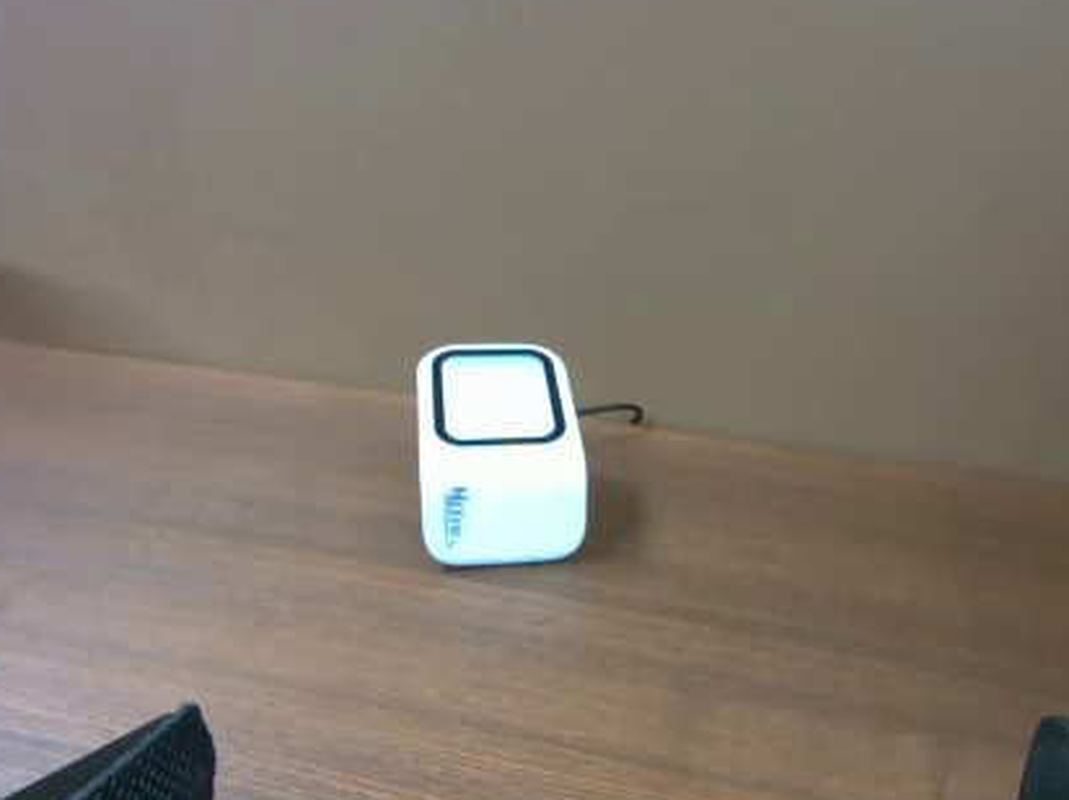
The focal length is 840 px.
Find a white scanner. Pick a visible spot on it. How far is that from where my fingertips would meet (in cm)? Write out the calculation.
Where the fingertips would meet: pixel (616, 756), depth: about 9.5 cm
White scanner: pixel (503, 454), depth: about 44.8 cm
Ahead = object depth - fingertip depth = 44.8 - 9.5 = 35.3 cm
Right of the fingertips: about -6.1 cm
Down from the fingertips: about -3.1 cm
Total distance = sqrt(ahead^2 + right^2 + down^2) = sqrt(35.3^2 + (-6.1)^2 + (-3.1)^2) = 36.0 cm
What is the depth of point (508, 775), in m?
0.329
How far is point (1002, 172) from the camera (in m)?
0.525
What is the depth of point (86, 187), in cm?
66.5
